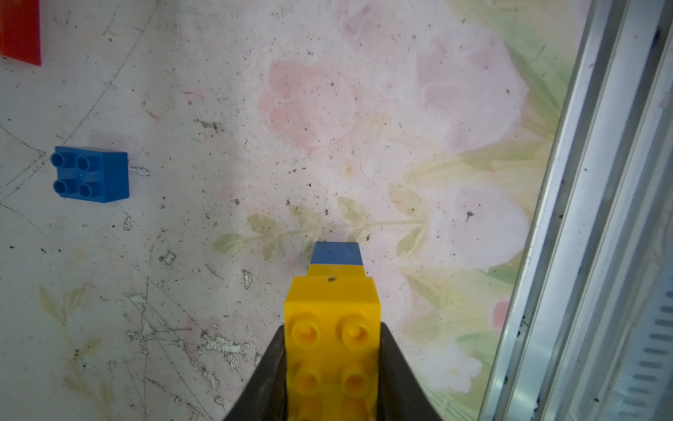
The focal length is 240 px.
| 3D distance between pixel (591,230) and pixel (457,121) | 12 cm. |
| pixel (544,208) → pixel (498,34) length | 11 cm. |
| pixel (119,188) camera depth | 17 cm. |
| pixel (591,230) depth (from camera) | 17 cm. |
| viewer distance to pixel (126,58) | 16 cm. |
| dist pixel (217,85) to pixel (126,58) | 6 cm. |
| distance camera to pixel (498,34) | 15 cm. |
